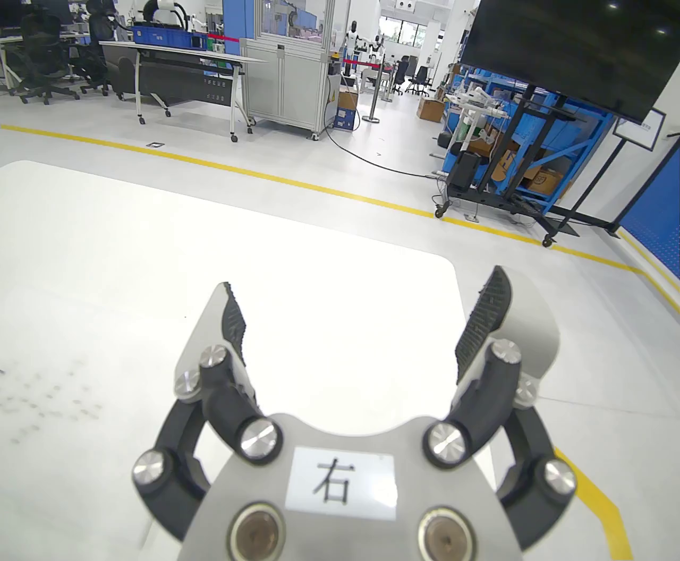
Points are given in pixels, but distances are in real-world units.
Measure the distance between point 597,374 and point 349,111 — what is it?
12.845 ft

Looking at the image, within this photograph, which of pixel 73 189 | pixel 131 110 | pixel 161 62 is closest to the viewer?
pixel 73 189

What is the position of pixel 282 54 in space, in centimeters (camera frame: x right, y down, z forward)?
(-67.1, -243.7, 272.5)

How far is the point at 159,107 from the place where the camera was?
3197mm

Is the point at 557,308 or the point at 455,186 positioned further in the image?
the point at 455,186

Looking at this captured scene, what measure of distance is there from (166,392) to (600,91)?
274.8 cm

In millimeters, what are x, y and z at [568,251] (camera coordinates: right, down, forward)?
(1892, -164, 2050)

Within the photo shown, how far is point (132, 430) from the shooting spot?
225 millimetres

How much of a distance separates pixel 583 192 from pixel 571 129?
0.69 m

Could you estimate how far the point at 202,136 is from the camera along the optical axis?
266.7 cm

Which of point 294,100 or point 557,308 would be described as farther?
point 294,100

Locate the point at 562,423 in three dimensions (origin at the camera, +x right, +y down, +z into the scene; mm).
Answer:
(933, 646, 1011)

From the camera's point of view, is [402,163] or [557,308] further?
[402,163]

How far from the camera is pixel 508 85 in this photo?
2.92 meters

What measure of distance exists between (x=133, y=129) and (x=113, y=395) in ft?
11.54

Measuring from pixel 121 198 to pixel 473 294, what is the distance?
1625 mm

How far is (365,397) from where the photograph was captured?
0.29 meters

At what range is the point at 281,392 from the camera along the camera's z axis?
27.9cm

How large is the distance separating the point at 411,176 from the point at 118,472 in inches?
117.72

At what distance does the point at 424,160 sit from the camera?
3167 mm

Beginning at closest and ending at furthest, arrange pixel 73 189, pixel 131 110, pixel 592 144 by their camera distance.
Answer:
pixel 73 189
pixel 592 144
pixel 131 110

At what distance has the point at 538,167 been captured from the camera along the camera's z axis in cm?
237.1

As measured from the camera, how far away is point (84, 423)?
218mm
